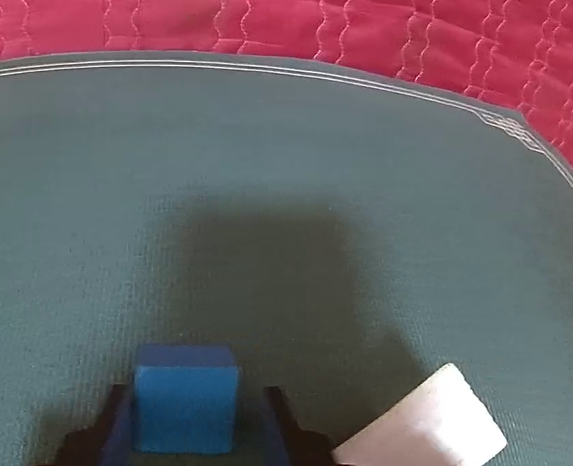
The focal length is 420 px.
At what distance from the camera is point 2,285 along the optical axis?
13.6 centimetres

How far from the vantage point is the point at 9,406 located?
0.339 ft

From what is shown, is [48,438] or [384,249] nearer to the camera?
[48,438]

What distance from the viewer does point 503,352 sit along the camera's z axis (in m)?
0.172

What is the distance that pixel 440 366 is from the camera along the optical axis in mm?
158

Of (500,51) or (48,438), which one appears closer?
(48,438)

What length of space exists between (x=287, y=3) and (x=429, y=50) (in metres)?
0.169

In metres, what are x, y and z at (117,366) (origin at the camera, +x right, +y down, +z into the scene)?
(-0.055, 0.044, 0.126)

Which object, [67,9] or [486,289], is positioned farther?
[67,9]

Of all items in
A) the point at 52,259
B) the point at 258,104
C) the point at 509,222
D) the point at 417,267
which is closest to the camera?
the point at 52,259

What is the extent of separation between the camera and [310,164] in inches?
9.70

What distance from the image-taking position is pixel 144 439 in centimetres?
10.6

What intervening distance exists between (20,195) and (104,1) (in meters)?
0.231

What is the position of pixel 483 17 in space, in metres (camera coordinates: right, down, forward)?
(0.239, -0.252, 0.406)

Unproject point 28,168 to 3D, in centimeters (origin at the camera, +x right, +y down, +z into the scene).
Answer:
(-13.6, -3.9, 19.4)

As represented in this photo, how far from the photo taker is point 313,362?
0.146 meters

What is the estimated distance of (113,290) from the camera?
0.487ft

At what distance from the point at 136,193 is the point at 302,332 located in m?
0.104

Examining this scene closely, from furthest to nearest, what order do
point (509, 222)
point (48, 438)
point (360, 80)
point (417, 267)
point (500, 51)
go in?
point (500, 51) > point (360, 80) > point (509, 222) > point (417, 267) > point (48, 438)

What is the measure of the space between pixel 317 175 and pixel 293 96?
10.9cm

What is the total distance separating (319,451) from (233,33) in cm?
36.9

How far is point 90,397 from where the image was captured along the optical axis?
4.53 inches

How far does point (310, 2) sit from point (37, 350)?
375 mm
